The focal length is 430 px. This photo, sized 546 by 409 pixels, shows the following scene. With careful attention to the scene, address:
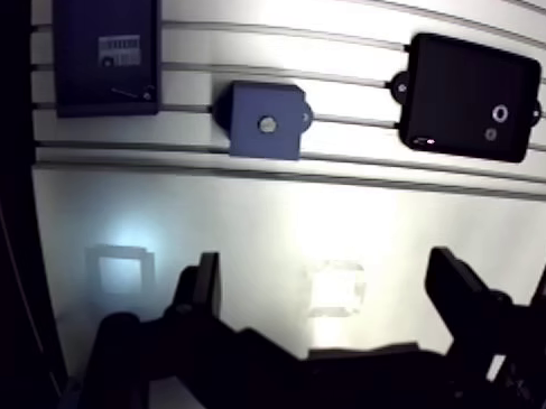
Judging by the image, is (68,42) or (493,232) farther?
(493,232)

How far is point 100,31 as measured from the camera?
1.453 ft

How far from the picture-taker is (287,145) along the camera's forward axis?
45.1cm

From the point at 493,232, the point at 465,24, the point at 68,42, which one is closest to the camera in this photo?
the point at 68,42

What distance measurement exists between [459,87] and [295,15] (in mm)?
230

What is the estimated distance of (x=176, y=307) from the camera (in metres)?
0.12

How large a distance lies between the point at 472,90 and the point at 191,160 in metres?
0.38

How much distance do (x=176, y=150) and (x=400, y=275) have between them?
0.36 meters

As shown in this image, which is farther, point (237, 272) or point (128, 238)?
point (237, 272)

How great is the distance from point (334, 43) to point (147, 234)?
1.099ft

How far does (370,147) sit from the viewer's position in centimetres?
53.4

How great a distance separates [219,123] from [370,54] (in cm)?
20.1

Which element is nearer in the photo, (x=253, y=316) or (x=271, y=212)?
(x=271, y=212)

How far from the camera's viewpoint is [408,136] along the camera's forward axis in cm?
51.5

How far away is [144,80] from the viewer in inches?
18.46

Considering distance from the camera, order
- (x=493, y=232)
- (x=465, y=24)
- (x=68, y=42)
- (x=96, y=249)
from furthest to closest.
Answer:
(x=493, y=232) > (x=96, y=249) > (x=465, y=24) > (x=68, y=42)

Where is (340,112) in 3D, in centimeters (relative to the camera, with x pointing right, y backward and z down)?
(8.2, -51.4, -11.2)

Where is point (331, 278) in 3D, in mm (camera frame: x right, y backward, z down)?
(81, -587, 102)

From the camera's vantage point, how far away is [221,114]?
490 mm

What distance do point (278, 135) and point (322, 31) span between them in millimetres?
147

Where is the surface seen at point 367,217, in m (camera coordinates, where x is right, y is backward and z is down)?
(0.124, -0.560, 0.018)

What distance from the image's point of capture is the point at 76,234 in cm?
53.1

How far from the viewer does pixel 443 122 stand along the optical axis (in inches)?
20.64
